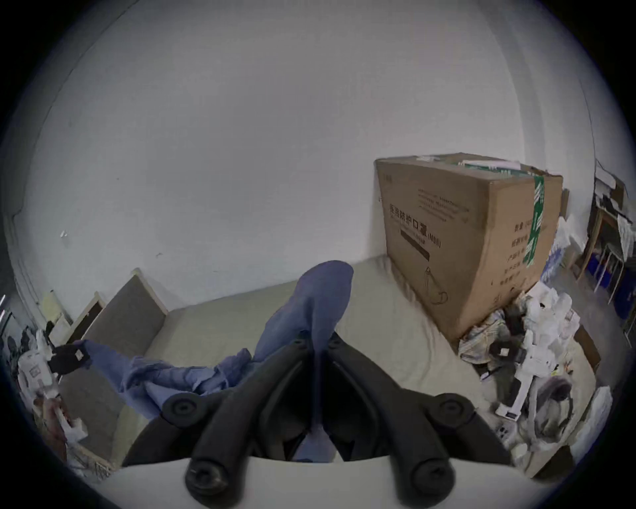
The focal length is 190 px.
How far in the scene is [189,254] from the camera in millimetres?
875

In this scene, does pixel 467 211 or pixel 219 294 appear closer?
pixel 467 211

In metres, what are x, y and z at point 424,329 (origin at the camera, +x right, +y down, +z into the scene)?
(0.358, 0.252, 0.537)

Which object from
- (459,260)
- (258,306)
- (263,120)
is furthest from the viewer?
(258,306)

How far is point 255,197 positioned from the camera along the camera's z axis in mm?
780

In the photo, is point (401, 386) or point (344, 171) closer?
point (401, 386)

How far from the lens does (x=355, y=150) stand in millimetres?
718

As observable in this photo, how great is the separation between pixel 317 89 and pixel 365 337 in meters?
0.969

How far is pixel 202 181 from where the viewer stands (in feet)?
2.335

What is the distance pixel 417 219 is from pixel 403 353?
0.431m

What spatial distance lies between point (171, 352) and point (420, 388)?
1076 mm

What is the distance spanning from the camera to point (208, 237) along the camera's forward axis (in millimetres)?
844

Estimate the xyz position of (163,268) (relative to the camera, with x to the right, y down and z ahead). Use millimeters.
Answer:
(-940, 84, 893)

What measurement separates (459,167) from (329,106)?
22.39 inches

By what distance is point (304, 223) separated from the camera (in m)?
0.862

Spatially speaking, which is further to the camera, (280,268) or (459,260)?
(280,268)

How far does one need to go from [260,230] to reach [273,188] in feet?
0.686

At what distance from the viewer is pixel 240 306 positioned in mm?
904

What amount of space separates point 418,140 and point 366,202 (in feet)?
1.352

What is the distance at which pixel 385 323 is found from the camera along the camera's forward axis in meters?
0.611

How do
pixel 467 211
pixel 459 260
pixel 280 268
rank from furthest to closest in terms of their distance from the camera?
1. pixel 280 268
2. pixel 459 260
3. pixel 467 211

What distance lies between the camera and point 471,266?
34.2 centimetres

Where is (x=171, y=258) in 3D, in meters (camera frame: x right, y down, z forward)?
(-0.845, 0.022, 0.870)
